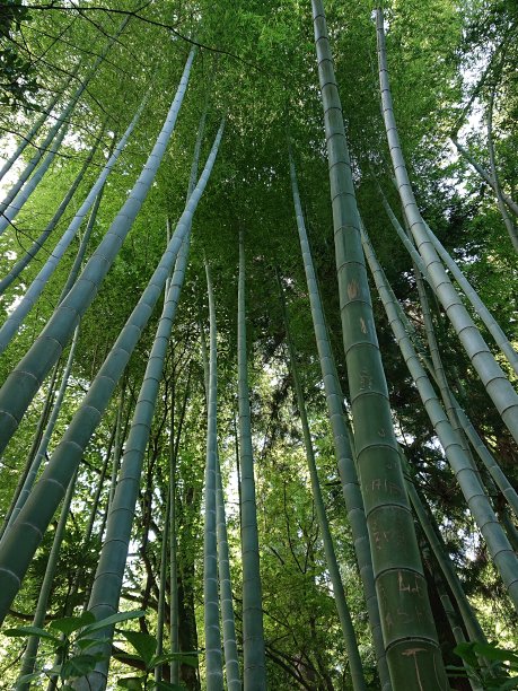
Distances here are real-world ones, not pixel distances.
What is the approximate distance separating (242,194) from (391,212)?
1871 millimetres

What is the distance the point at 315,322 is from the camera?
345 cm

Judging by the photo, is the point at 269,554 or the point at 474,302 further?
the point at 269,554

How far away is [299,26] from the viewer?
17.7 feet

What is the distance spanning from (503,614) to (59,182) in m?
7.06

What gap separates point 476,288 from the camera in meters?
6.56

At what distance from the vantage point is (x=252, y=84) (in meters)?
5.39

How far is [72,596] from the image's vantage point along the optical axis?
4113mm

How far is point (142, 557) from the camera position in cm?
676

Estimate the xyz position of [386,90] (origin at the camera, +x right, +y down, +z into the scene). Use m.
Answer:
(0.72, -1.43, 3.04)

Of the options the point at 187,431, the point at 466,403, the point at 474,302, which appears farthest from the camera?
the point at 187,431

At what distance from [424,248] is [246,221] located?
344 cm

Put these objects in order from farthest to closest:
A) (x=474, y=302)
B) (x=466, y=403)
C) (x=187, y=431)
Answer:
(x=187, y=431) → (x=466, y=403) → (x=474, y=302)

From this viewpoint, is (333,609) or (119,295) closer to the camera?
(333,609)

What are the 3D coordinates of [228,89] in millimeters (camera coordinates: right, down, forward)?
(-303, -2541, 5359)

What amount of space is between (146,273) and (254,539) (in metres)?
4.40

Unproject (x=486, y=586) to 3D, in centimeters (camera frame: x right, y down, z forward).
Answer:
(237, 251, 561)

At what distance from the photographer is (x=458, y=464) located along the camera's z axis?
2705 millimetres

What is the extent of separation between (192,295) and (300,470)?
312 centimetres

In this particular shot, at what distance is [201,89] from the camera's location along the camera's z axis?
16.4ft

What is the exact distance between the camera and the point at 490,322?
3.47 meters

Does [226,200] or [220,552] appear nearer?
[220,552]

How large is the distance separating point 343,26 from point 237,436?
4.67 metres
